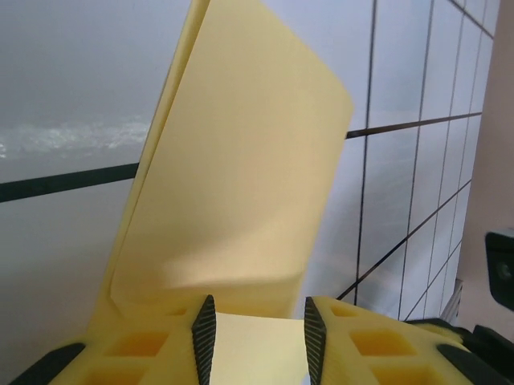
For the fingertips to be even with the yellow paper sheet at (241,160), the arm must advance 3.9 centimeters.
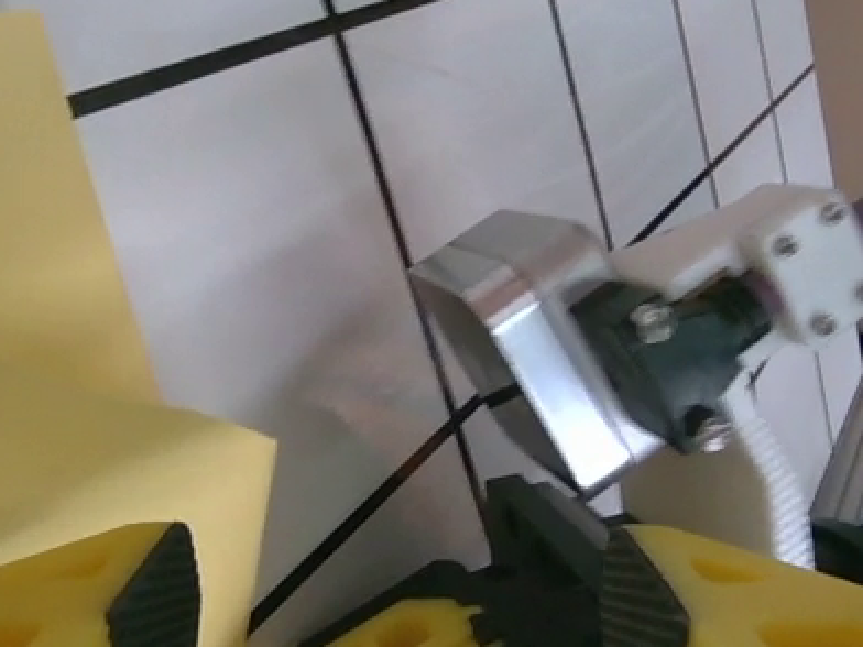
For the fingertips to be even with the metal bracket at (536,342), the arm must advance 4.4 centimeters.
